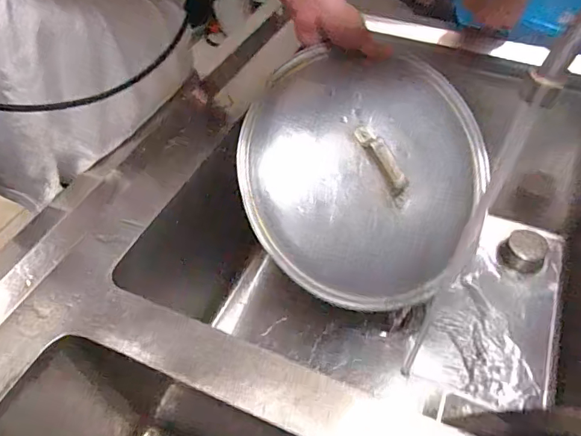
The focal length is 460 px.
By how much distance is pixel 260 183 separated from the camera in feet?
1.871

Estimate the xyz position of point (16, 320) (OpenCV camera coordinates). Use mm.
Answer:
(-234, 88, 403)

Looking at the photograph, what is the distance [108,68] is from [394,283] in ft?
1.314

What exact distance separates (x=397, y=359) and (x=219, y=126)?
0.409 metres

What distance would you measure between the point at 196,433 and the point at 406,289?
31.7 centimetres

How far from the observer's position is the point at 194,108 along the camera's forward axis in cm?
59.6

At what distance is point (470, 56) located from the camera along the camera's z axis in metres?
0.690

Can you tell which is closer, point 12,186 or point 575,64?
point 12,186

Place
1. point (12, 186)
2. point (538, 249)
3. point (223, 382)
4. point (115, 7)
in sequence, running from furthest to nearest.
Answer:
point (538, 249) > point (12, 186) > point (115, 7) > point (223, 382)

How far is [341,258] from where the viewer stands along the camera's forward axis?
22.62 inches

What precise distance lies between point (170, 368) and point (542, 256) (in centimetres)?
60.8

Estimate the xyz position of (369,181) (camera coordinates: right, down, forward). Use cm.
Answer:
(9.9, -4.5, 56.8)

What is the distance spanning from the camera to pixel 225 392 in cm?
36.7

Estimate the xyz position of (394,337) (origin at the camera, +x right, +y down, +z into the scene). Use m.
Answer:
(0.154, 0.177, 0.678)

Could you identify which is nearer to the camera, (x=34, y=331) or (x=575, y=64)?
(x=34, y=331)

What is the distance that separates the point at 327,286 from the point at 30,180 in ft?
1.129

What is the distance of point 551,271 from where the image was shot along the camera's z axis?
73.3cm

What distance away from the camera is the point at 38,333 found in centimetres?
39.7

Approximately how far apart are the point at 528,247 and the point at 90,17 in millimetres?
679

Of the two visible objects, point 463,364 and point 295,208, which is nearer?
point 295,208

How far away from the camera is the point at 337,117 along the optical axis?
1.886 ft

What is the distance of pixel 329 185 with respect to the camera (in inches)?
22.36

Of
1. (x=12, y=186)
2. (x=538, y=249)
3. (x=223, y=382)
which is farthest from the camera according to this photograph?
(x=538, y=249)
